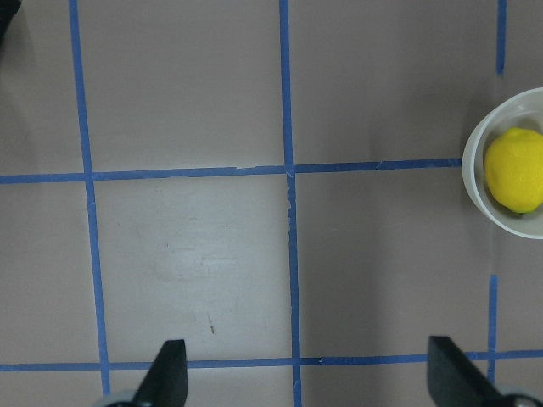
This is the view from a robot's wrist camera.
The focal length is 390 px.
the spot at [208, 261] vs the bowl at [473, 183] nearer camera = the bowl at [473, 183]
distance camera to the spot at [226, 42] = 0.448 metres
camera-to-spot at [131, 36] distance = 0.449 metres
